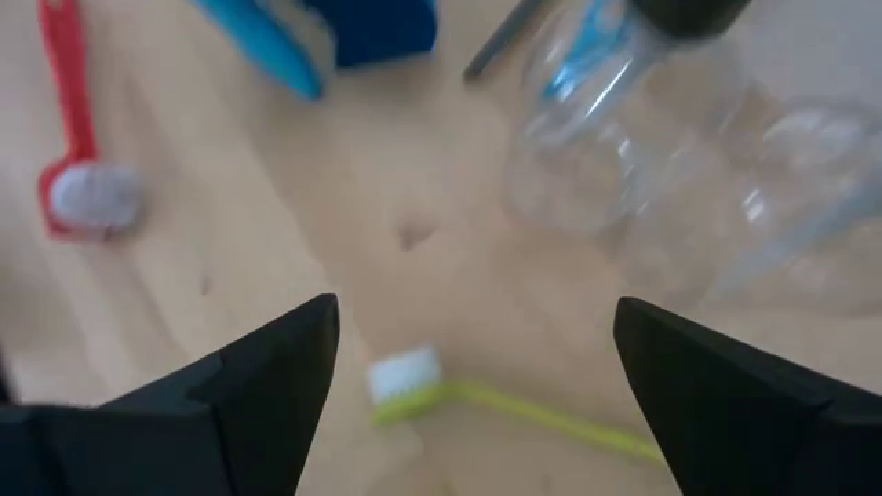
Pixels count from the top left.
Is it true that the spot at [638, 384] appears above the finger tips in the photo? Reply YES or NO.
NO
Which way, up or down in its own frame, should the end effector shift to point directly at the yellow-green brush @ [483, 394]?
down
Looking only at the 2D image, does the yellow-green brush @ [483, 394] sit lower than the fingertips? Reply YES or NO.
YES
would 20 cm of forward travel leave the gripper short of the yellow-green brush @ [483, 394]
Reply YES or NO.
NO
